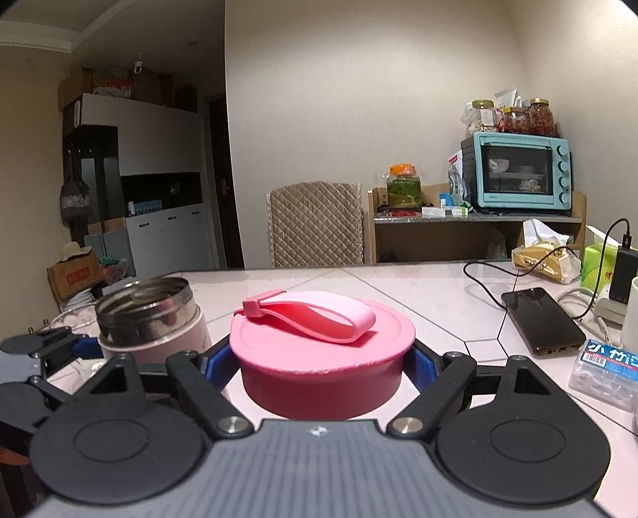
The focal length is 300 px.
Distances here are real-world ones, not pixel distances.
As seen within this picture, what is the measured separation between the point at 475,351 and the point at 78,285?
2.31 meters

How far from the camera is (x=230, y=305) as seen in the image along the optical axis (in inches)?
19.96

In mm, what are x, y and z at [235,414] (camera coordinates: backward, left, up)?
(-61, 20, -34)

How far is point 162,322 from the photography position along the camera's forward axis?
0.523 feet

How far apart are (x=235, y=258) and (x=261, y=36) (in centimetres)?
245.9

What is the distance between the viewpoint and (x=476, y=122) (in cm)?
96.1

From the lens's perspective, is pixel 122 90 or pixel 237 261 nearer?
pixel 122 90

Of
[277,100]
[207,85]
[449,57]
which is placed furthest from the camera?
[207,85]

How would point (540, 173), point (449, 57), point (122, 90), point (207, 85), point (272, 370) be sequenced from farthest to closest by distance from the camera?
point (207, 85)
point (122, 90)
point (449, 57)
point (540, 173)
point (272, 370)

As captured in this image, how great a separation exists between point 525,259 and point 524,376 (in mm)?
534

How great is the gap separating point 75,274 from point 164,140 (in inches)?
60.12

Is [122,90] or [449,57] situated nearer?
[449,57]

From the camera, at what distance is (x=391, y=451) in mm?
48

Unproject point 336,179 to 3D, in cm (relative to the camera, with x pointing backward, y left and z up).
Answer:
(-137.4, -7.4, 42.4)

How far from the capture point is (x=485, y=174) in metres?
0.95

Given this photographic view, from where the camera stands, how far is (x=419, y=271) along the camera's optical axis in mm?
592

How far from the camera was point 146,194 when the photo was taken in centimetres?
243.5

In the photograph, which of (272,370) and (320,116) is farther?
(320,116)

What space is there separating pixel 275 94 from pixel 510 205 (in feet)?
4.00

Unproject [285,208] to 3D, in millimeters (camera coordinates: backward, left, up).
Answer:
(-1318, 160, 274)

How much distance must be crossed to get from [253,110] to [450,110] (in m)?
0.99

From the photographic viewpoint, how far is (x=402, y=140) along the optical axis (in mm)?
1244

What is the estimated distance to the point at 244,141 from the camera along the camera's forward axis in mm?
1438
